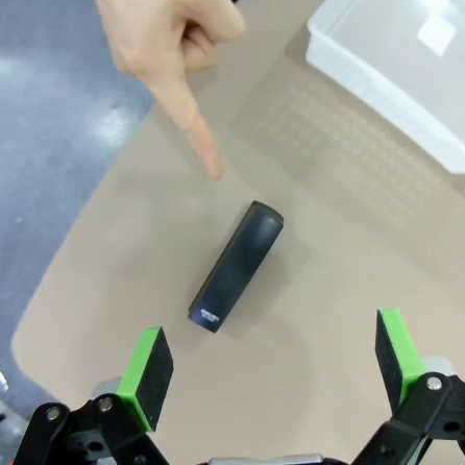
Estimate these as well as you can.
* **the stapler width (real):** 0.030m
